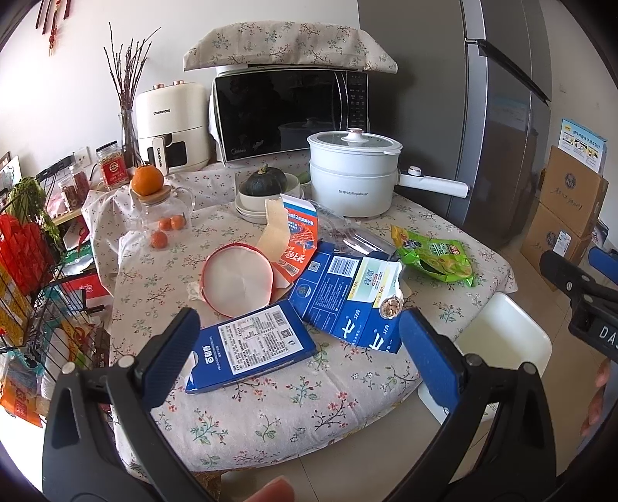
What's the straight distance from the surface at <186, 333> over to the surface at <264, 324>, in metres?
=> roughly 0.223 m
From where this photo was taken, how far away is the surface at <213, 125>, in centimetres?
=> 58.0 cm from the camera.
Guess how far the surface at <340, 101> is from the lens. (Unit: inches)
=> Roughly 23.8 in.
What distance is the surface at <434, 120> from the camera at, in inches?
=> It's about 22.9 in away.
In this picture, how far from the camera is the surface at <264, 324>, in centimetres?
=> Estimated at 30.3 cm.
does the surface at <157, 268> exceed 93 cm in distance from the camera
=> nope
